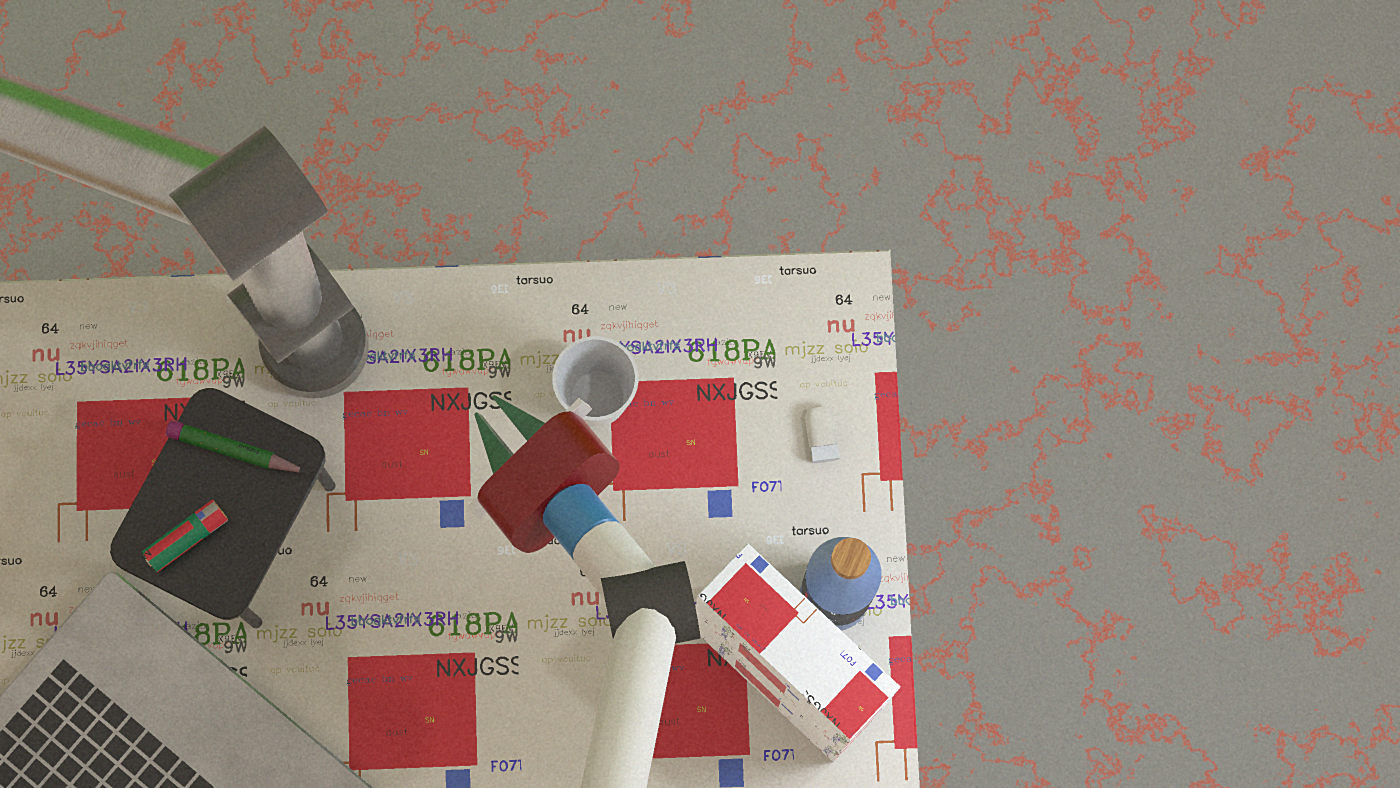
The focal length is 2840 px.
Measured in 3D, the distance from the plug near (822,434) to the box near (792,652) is 0.30 meters.
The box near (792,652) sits 2.18 meters from the camera.
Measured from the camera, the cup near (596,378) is 2.44 meters away.
